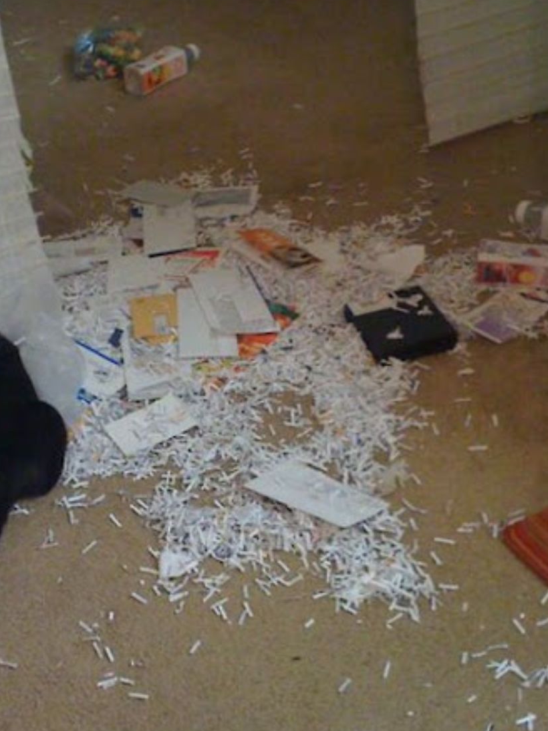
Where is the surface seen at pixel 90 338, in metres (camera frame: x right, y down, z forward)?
(-0.34, -0.05, 1.97)

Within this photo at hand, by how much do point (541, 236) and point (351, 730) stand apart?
3.80 feet

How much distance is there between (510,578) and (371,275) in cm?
78

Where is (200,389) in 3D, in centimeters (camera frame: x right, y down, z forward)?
(-13, 4, 183)

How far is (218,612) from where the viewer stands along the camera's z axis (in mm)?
1447

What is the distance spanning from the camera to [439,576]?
1470mm

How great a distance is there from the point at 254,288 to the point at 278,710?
3.05 feet

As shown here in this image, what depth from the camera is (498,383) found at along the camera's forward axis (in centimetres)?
180

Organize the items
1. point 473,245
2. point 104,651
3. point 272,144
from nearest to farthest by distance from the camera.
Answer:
1. point 104,651
2. point 473,245
3. point 272,144

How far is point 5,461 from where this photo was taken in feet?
5.25

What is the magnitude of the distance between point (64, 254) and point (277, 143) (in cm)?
64

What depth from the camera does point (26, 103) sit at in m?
2.86

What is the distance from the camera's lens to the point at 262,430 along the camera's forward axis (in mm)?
1738

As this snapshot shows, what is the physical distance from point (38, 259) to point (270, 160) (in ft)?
2.40

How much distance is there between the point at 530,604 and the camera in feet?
4.67

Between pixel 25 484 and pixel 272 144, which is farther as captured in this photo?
pixel 272 144

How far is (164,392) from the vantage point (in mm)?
1827

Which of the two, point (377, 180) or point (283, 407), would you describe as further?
point (377, 180)

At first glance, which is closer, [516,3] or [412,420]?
[412,420]

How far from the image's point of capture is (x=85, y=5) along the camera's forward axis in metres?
3.44

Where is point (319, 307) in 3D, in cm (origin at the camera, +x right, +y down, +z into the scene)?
(9, -11, 200)

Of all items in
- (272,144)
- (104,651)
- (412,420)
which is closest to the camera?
(104,651)

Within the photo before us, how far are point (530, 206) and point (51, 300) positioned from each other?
95cm
